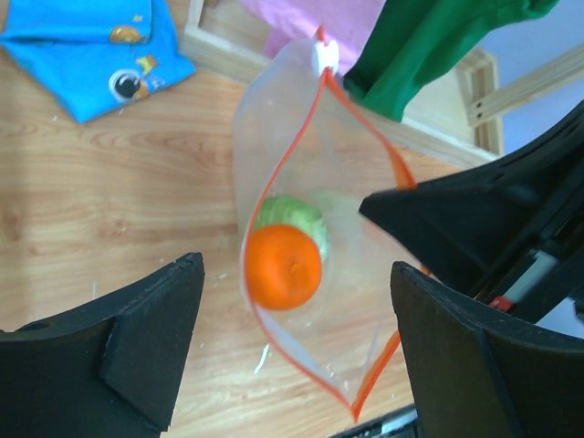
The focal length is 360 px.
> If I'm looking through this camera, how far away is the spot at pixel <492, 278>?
It's about 16.9 centimeters away.
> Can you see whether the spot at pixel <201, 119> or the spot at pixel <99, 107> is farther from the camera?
It would be the spot at pixel <201, 119>.
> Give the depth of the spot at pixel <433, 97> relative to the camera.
Close to 65.6 centimeters.
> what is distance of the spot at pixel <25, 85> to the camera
I'd estimate 36.1 centimeters.
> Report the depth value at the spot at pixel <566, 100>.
I'd estimate 64.4 centimeters.
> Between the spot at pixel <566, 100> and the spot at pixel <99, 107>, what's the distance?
75.9 centimeters
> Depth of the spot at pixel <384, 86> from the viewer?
Approximately 40.4 centimeters.
